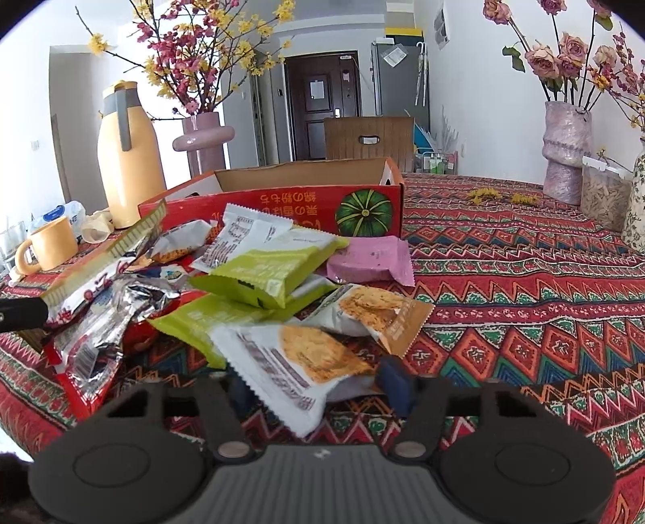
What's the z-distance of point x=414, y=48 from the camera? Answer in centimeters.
219.3 cm
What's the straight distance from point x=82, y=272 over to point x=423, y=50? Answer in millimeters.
3357 mm
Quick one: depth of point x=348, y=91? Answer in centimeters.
399.1 cm
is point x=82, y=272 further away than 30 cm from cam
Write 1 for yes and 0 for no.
0
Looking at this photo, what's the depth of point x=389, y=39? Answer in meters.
2.198 m
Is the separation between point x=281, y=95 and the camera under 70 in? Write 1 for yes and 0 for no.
0
